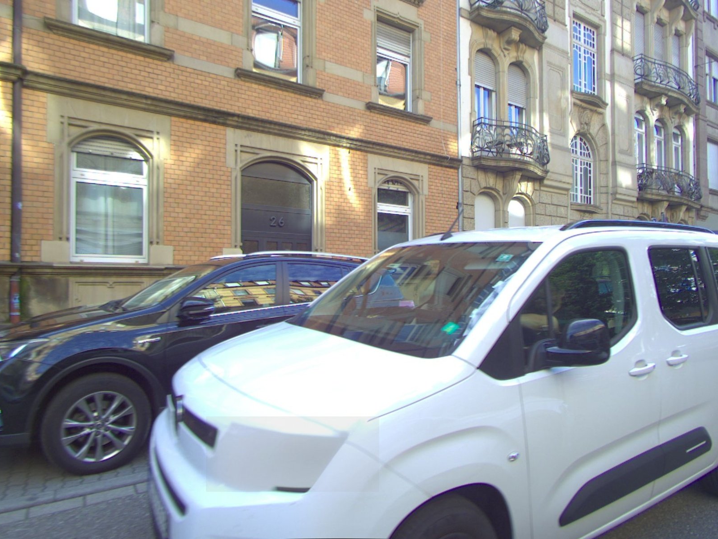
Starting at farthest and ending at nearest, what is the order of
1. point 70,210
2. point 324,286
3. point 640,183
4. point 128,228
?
point 640,183, point 128,228, point 70,210, point 324,286

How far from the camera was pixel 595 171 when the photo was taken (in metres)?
14.6

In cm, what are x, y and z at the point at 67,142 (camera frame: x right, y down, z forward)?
(-440, -184, 654)

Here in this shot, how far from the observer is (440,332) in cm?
347

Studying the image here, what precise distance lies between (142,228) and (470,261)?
245 inches

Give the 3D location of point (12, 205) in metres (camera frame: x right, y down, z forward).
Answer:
(-4.76, -0.83, 5.90)

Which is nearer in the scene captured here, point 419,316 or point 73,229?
point 419,316

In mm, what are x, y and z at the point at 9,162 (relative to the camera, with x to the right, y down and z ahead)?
(-4823, -1413, 5935)

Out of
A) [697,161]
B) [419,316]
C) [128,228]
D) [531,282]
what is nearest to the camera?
[531,282]

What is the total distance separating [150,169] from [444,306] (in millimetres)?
5664

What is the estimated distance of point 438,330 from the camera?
137 inches

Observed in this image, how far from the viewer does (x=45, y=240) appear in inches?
245

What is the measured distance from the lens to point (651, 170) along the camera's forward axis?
16.3m

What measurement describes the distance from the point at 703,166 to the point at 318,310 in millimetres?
22337

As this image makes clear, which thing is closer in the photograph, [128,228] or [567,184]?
[128,228]

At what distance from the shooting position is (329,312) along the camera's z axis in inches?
124

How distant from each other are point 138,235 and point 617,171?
47.2 ft

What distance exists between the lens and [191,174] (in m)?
7.40

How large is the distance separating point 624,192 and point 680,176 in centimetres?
490

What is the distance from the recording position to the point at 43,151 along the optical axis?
20.4 ft

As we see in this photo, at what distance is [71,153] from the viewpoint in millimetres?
6854

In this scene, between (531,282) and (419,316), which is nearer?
(531,282)

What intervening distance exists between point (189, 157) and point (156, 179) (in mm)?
660
